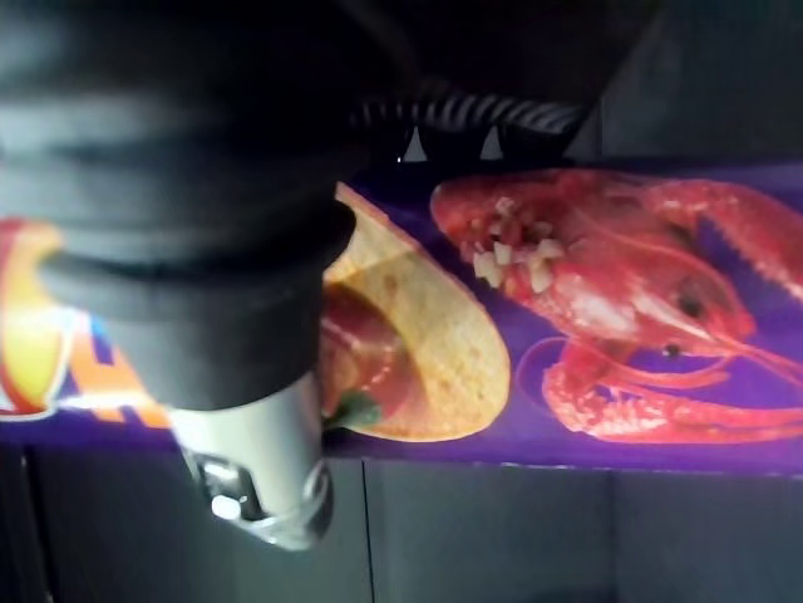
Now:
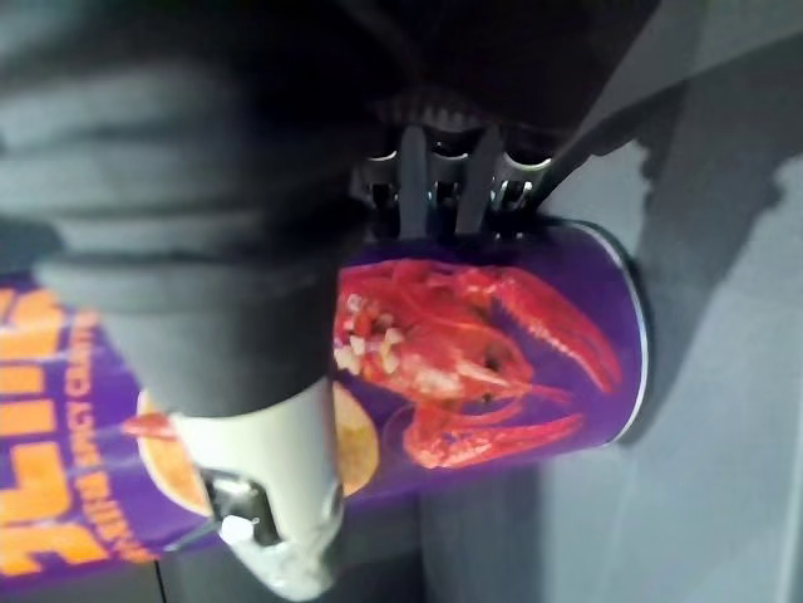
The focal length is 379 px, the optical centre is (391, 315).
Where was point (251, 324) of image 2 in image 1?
on the gripper
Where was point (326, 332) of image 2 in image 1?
on the gripper
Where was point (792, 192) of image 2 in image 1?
out of view
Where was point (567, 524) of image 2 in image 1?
out of view
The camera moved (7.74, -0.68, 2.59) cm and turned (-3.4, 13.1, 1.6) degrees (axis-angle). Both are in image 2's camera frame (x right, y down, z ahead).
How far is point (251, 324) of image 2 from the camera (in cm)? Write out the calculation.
In image 1: it moves with the camera, so can't triangulate
Estimated depth ≈ 5.2 cm
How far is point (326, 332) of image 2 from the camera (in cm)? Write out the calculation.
In image 1: it moves with the camera, so can't triangulate
Estimated depth ≈ 6.1 cm
